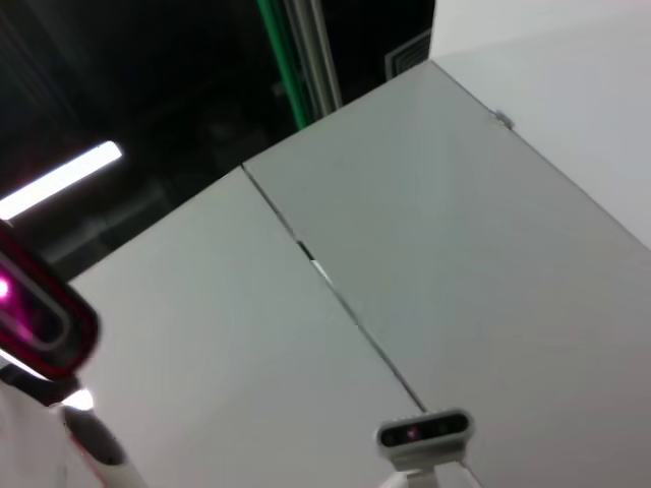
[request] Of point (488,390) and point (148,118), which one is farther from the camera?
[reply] Point (148,118)
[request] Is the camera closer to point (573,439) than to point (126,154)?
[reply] Yes
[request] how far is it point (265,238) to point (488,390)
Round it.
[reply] 41 centimeters
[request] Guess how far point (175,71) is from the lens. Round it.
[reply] 258 centimeters
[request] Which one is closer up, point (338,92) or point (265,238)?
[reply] Point (265,238)
